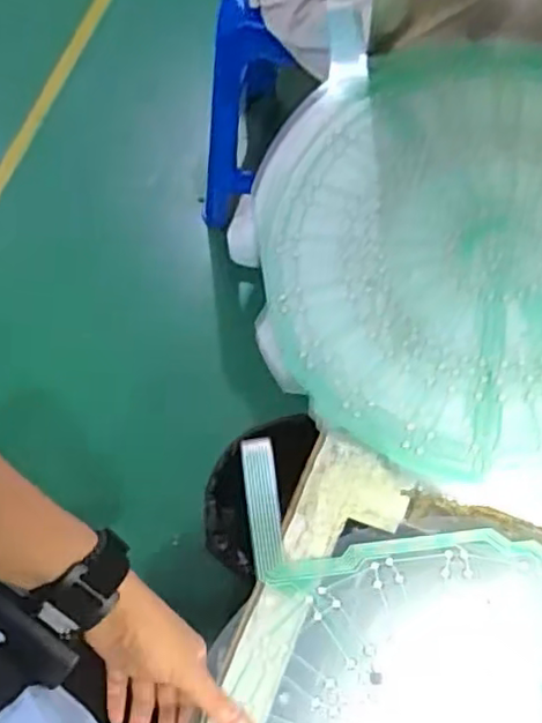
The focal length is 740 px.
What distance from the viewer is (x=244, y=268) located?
5.335ft

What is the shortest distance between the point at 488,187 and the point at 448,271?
77mm

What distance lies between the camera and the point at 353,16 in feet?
3.78

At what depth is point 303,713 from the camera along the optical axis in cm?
45.2

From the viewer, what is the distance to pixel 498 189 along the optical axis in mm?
617

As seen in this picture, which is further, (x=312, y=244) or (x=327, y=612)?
(x=312, y=244)

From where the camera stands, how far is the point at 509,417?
21.34 inches

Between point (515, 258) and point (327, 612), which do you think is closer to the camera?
point (327, 612)

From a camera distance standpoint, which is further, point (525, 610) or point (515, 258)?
point (515, 258)

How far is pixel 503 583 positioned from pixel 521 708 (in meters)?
0.08

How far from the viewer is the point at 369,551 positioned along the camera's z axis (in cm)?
50.4

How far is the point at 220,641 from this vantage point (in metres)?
0.48

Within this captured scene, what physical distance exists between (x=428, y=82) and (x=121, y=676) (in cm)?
51.9

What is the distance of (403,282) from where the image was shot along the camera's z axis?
587 millimetres

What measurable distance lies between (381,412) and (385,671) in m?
0.18

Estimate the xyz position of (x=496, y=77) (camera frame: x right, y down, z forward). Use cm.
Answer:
(17.3, -20.9, 66.4)

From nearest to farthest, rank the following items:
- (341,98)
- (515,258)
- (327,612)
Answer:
(327,612)
(515,258)
(341,98)

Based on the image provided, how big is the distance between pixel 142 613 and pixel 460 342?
30.0 cm

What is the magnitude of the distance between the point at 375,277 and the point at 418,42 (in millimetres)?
238

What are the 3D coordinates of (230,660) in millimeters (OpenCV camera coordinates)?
(-27, 202, 467)

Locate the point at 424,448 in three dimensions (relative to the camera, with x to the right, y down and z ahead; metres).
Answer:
(0.108, 0.066, 0.534)

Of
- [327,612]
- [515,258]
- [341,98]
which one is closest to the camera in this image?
[327,612]

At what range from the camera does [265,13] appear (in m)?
1.21
